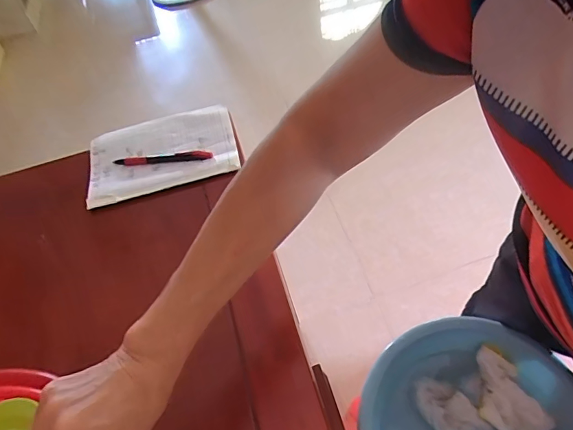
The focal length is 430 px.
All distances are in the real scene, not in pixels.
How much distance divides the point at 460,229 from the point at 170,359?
1260mm

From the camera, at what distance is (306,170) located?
0.344m

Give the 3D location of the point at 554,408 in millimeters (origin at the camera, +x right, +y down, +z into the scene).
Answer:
(390, 282, 610)

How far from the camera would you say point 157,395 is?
1.064 ft

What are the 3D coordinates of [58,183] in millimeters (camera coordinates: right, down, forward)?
(-311, -44, 615)

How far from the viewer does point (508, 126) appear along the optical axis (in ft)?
0.843

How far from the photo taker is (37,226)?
584 mm

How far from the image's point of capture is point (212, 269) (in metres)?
0.337

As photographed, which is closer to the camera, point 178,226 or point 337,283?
point 178,226

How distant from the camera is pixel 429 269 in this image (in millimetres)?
1336

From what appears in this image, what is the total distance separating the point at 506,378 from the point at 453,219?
85.0 cm

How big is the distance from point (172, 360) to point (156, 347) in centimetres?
1.6

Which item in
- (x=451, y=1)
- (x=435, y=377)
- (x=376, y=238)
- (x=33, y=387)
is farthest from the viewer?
(x=376, y=238)

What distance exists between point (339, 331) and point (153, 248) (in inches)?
34.38

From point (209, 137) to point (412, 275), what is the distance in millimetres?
918

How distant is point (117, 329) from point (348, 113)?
40.7 centimetres

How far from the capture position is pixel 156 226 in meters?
0.557

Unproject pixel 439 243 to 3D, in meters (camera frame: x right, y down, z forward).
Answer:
(0.499, 0.094, 1.385)

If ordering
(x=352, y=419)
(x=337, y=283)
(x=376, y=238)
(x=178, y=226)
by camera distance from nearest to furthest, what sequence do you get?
(x=178, y=226) < (x=352, y=419) < (x=337, y=283) < (x=376, y=238)

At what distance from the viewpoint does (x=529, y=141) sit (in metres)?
0.252

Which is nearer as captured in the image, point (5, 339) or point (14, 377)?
point (14, 377)

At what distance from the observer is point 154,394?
32.3cm

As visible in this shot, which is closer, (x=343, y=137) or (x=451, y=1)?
(x=451, y=1)
